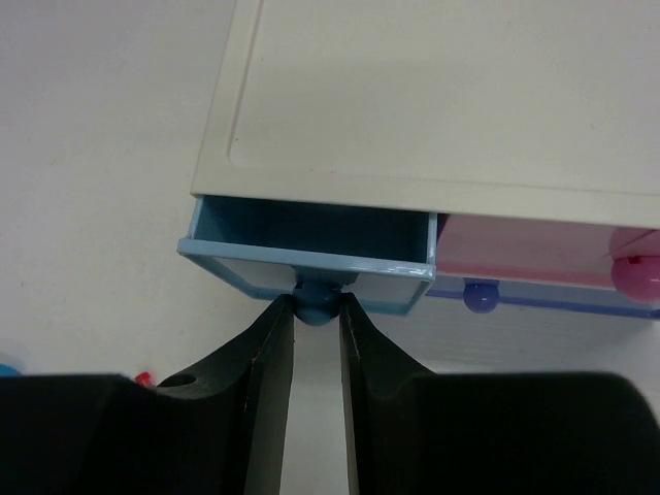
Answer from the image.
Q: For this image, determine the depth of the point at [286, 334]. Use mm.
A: approximately 135mm
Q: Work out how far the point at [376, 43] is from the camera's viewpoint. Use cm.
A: approximately 13.2cm
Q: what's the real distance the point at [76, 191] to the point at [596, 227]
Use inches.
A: approximately 13.6in
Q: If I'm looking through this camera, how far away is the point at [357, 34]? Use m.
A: approximately 0.134m
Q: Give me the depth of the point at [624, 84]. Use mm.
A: approximately 118mm
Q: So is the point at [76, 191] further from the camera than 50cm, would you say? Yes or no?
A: no
